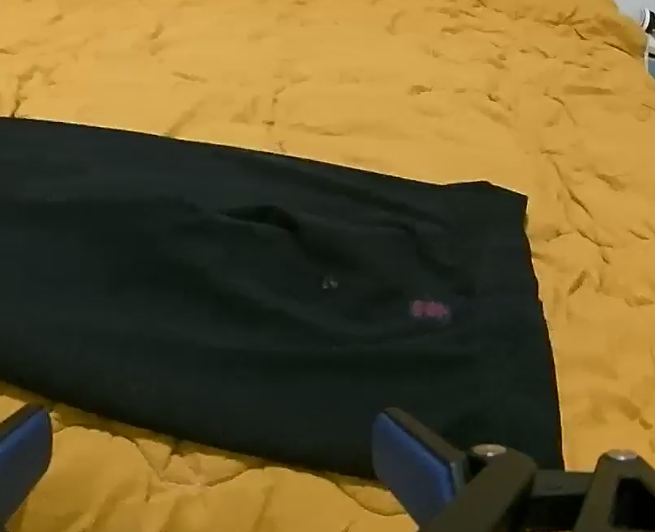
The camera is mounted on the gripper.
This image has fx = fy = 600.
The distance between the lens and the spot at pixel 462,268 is 520 mm.
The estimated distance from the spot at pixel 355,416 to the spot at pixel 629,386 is 237 mm.
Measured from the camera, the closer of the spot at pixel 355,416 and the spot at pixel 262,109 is the spot at pixel 355,416.
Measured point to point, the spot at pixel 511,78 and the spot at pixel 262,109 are 473 mm apart.
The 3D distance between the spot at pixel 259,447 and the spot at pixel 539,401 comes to 204 mm.
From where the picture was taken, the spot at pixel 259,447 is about 314 mm away.
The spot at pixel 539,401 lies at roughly 398 mm from the camera.
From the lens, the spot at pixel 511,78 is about 973 mm away.
